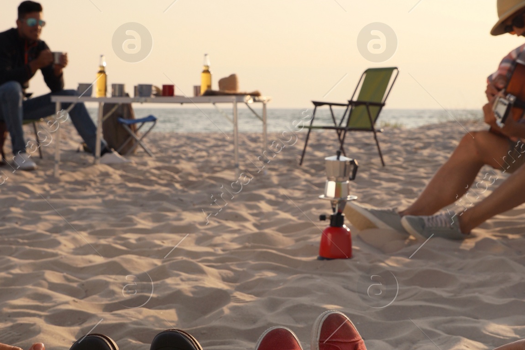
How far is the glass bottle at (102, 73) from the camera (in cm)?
614.8
